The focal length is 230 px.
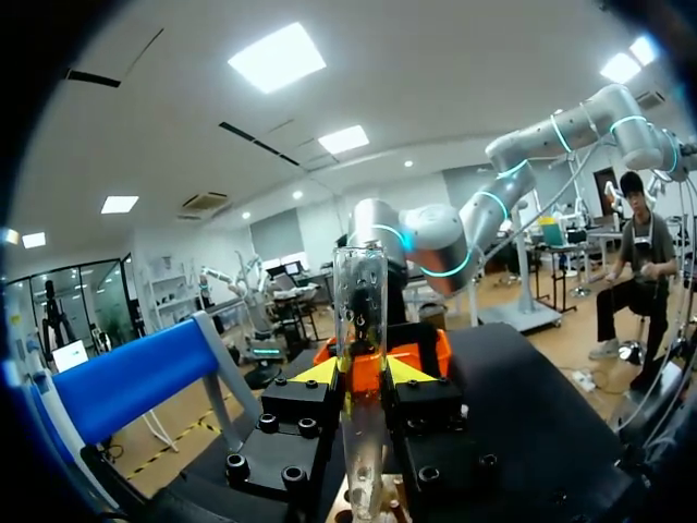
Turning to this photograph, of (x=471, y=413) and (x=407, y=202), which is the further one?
(x=407, y=202)

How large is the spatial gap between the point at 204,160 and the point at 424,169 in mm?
4249

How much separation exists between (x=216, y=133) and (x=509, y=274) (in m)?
5.239

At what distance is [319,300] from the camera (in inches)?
215.67

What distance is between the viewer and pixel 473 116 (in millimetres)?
2418

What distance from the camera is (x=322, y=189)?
4.644m

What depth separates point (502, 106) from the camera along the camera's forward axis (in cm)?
205.0

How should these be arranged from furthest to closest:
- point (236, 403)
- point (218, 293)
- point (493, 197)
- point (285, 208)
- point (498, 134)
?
point (285, 208), point (218, 293), point (498, 134), point (236, 403), point (493, 197)

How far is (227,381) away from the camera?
0.768 feet

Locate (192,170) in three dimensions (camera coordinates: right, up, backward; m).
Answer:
(-2.181, 1.332, -2.209)

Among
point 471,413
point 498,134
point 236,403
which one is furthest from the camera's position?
point 498,134

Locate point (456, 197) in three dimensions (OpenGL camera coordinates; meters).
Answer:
(2.284, 1.766, -4.916)

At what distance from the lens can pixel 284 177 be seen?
141.91 inches

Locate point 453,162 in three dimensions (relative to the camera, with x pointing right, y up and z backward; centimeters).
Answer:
(206.0, 241.4, -438.1)

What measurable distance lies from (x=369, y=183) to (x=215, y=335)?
528.5cm

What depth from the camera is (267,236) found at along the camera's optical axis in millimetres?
5831

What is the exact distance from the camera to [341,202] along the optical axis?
17.586 ft

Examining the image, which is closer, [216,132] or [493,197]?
[493,197]

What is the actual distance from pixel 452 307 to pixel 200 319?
3.278m

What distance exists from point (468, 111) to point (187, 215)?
5.091 m

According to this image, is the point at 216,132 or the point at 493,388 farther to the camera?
the point at 216,132

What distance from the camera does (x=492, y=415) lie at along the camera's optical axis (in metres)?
0.281

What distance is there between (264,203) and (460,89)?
4.167 m
